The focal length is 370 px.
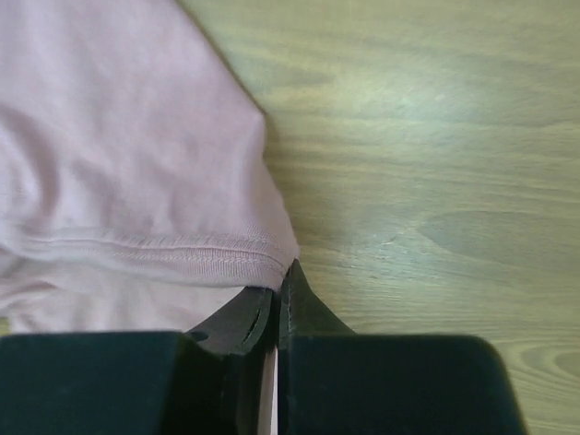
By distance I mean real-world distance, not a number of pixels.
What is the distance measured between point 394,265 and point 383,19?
0.393ft

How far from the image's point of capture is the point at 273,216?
178mm

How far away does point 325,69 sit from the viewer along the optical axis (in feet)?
0.554

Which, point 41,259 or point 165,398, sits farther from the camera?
point 41,259

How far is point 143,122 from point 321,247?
0.108m

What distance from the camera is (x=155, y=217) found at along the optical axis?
0.593ft

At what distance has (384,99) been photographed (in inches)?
6.75

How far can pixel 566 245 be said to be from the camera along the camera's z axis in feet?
0.616

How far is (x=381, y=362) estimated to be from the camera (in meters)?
0.032

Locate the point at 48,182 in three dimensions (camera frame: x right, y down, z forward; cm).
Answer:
(-11.9, -1.7, 17.9)

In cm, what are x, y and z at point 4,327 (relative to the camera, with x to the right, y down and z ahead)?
(-16.5, 6.4, 21.0)

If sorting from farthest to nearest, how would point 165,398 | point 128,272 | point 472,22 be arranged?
point 128,272 > point 472,22 > point 165,398

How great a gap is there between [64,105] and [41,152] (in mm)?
26

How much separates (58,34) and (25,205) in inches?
3.26

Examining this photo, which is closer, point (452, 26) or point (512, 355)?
point (452, 26)

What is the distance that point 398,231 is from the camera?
0.189 m

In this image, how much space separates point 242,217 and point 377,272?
0.079 metres

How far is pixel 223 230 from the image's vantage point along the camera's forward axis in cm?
17.5

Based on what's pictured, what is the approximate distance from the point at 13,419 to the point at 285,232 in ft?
0.504

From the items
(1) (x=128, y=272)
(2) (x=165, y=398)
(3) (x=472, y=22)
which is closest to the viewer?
(2) (x=165, y=398)

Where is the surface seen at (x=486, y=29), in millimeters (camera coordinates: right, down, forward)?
(88, -85, 162)

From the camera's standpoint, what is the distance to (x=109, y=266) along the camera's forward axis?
0.186 m

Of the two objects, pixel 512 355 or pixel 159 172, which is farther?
pixel 512 355
